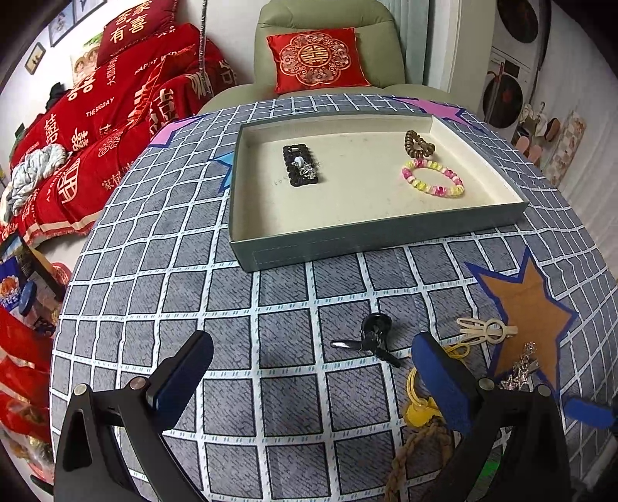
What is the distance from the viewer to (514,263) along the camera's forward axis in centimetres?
16.5

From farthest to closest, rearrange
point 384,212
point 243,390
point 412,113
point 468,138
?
point 468,138
point 412,113
point 384,212
point 243,390

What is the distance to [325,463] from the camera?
0.323 feet

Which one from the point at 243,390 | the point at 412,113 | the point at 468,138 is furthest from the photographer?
the point at 468,138

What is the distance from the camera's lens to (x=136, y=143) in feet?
2.33

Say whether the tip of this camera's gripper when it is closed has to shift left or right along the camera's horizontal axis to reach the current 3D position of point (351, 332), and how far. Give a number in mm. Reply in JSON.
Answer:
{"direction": "right", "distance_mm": 25}

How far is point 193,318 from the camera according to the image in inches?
5.96

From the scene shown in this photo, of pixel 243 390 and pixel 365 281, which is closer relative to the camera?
pixel 243 390

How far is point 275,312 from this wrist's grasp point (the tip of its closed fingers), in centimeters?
3.2

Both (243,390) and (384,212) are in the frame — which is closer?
(243,390)

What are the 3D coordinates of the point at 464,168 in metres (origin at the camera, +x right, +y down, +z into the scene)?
(0.201, -0.126, 0.248)

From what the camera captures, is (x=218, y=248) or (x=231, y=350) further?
(x=218, y=248)

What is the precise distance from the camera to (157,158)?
0.999ft

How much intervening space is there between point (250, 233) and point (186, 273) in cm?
6.2

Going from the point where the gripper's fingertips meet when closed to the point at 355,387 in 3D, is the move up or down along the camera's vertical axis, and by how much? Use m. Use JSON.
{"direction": "down", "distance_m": 0.036}

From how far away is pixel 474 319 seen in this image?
5.45 inches

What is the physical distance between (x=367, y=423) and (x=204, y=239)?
0.617ft

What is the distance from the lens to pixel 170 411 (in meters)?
0.06

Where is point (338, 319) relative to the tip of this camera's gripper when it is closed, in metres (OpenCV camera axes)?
(0.017, 0.000, 0.018)

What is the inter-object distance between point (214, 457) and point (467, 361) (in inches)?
6.75

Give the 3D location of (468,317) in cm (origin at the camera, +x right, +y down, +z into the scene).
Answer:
(11.2, 3.8, 14.0)

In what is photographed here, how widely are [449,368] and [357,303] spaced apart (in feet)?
0.28

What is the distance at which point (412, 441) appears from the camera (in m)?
0.10

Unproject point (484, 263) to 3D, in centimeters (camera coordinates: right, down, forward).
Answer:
(14.9, -0.1, 16.7)

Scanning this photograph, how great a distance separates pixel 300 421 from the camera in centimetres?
11.4

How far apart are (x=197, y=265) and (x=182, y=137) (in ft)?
1.05

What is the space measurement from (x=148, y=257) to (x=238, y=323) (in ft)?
0.39
